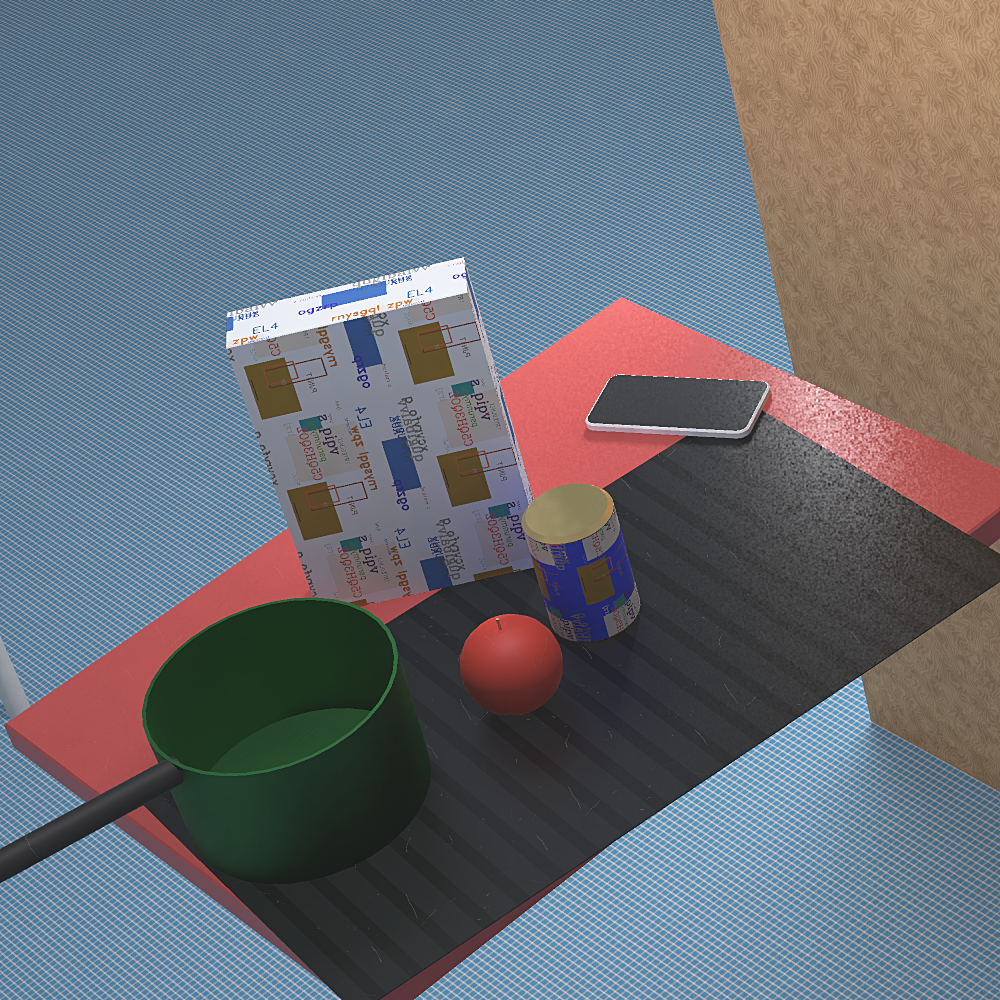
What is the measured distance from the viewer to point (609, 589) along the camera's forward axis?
249.6 centimetres

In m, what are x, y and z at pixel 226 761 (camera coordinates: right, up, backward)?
(-0.216, -0.206, -2.511)

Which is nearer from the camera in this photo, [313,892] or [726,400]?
[313,892]

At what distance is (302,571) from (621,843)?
762 mm

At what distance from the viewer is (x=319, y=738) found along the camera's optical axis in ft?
8.22

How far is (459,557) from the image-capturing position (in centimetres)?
260.9

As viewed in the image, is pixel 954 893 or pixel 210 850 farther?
pixel 954 893

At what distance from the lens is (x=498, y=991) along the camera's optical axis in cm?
320.1

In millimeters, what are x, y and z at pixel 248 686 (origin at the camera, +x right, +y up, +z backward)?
(-198, -147, -2508)

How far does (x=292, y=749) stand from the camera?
2503 mm

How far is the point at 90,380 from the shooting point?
14.053 feet

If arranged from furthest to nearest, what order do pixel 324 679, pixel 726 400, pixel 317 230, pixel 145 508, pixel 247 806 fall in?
pixel 317 230
pixel 145 508
pixel 726 400
pixel 324 679
pixel 247 806

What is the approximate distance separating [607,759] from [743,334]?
1.66 metres

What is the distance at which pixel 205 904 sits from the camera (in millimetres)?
3406

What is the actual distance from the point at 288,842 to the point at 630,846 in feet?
3.32

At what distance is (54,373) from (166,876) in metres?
1.07

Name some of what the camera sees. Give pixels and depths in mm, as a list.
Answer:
- can (581,563): 2473 mm
- box (385,434): 2532 mm

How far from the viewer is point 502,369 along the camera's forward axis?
4074 millimetres
